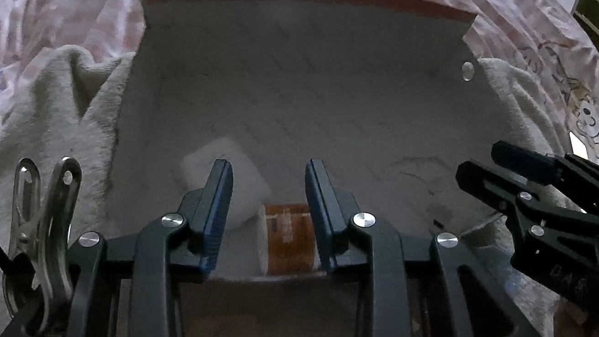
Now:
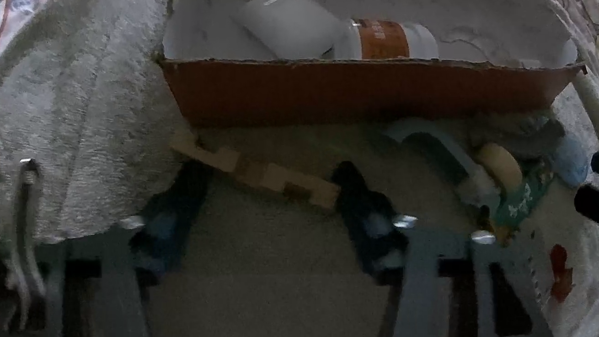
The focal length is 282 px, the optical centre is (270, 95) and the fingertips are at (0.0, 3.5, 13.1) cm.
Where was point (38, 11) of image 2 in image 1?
[2, 134]
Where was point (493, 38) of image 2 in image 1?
[441, 163]
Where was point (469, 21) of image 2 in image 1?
[417, 146]
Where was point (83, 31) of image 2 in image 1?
[41, 172]
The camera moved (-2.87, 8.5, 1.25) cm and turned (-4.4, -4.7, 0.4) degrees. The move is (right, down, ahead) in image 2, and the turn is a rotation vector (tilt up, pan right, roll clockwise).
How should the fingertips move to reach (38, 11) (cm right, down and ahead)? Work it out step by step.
Match in image 1: (2, 134)
Lens distortion: too large to triangulate
Depth by eye ≈ 14.8 cm
Right of the camera ≈ -17.2 cm
Down from the camera ≈ -6.2 cm
Offset = (right, down, depth) - fingertips = (-17.2, -6.2, 14.8) - (0.0, 3.5, 13.1) = (-17.2, -9.7, 1.7) cm
Between the fingers? no
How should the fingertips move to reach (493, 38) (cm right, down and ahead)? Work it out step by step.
Match in image 1: (441, 163)
Lens distortion: too large to triangulate
Depth by eye ≈ 18.0 cm
Right of the camera ≈ 18.9 cm
Down from the camera ≈ -4.8 cm
Offset = (right, down, depth) - fingertips = (18.9, -4.8, 18.0) - (0.0, 3.5, 13.1) = (18.9, -8.3, 4.9) cm
Between the fingers? no
